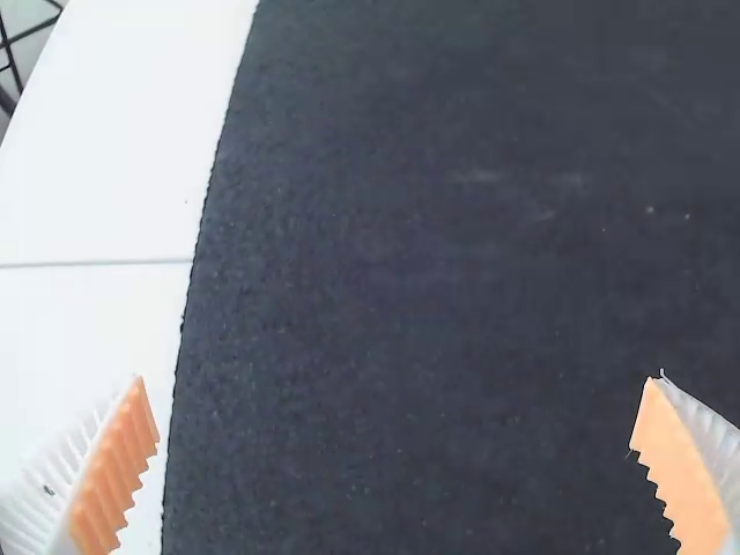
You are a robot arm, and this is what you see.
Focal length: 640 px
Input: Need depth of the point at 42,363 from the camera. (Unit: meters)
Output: The point at 42,363 sits about 0.388 meters away.
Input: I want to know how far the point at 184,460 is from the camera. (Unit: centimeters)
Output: About 34.4 centimeters.
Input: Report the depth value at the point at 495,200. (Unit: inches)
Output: 15.2 inches from the camera.
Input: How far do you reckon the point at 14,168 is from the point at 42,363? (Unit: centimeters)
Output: Just about 20.1 centimeters.
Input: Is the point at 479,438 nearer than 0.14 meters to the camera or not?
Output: no
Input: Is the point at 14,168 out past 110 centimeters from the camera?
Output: no
